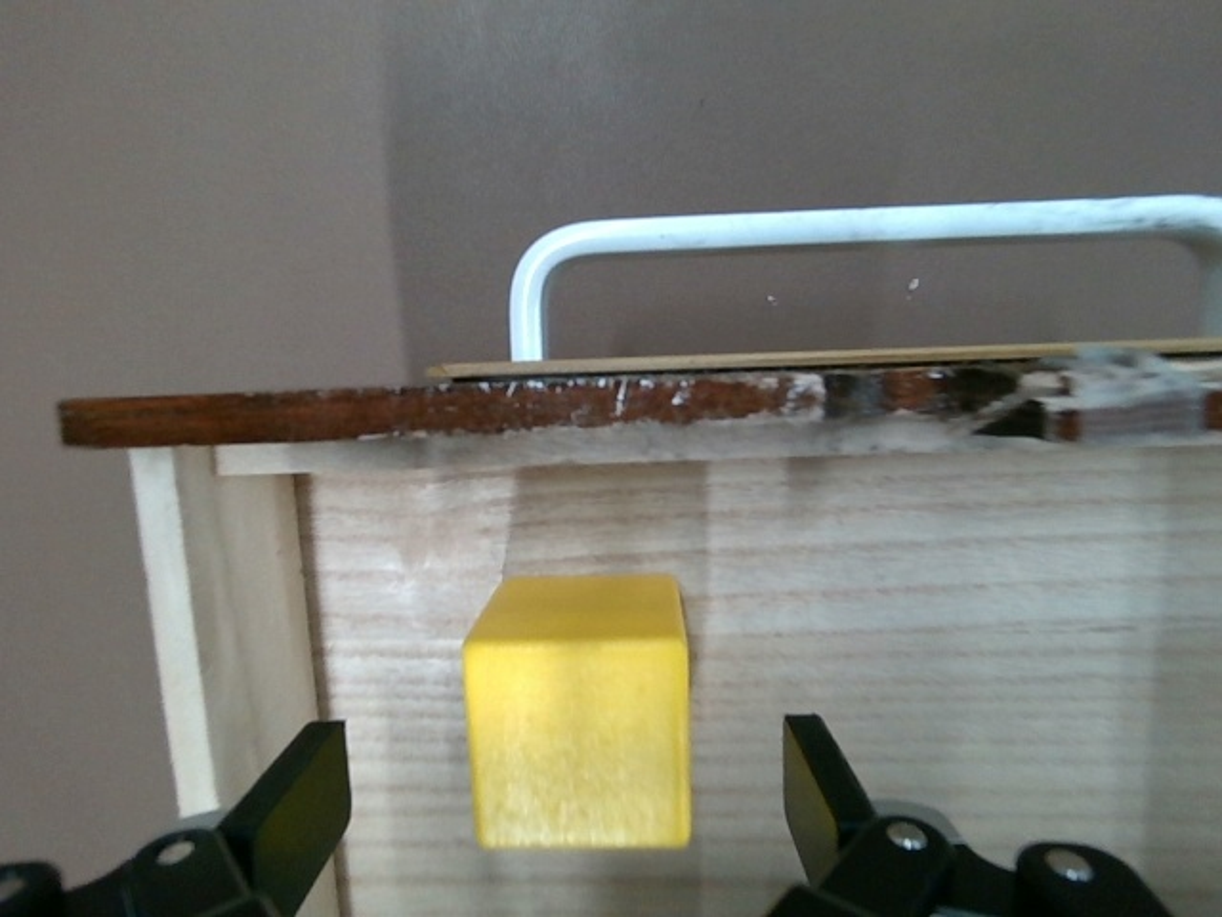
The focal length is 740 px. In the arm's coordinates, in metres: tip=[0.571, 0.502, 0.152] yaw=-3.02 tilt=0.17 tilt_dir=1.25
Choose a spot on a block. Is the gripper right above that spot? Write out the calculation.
Block: at (579, 711)
Going straight down, the gripper lands at: (566, 730)
Error right in the image: about 0.004 m
Error up in the image: about 0.008 m
Image right, in the arm's axes = (cos(yaw), sin(yaw)) = (cos(-3.02), sin(-3.02)) = (-0.993, -0.121)
Image up, in the arm's axes = (-sin(yaw), cos(yaw)) = (0.121, -0.993)
Move = error right * image right + error up * image up = 0.004 * (-0.993, -0.121) + 0.008 * (0.121, -0.993) = (-0.003, -0.008) m
Target = tip + move = (0.571, 0.502) + (-0.003, -0.008) = (0.568, 0.494) m
Distance to move = sqrt((-0.003)^2 + (-0.008)^2) = 0.009 m
Lined up (within 0.02 m)? 0.009 < 0.02, so yes
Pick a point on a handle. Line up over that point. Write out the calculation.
Handle: at (860, 226)
Going straight down, the gripper lands at: (566, 730)
Error right in the image: about 0.063 m
Error up in the image: about 0.106 m
Image right, in the arm's axes = (cos(yaw), sin(yaw)) = (cos(-3.02), sin(-3.02)) = (-0.993, -0.121)
Image up, in the arm's axes = (-sin(yaw), cos(yaw)) = (0.121, -0.993)
Move = error right * image right + error up * image up = 0.063 * (-0.993, -0.121) + 0.106 * (0.121, -0.993) = (-0.050, -0.113) m
Target = tip + move = (0.571, 0.502) + (-0.050, -0.113) = (0.521, 0.389) m
Distance to move = sqrt((-0.050)^2 + (-0.113)^2) = 0.124 m
Lined up before the move (within 0.02 m)? 0.124 >= 0.02, so no
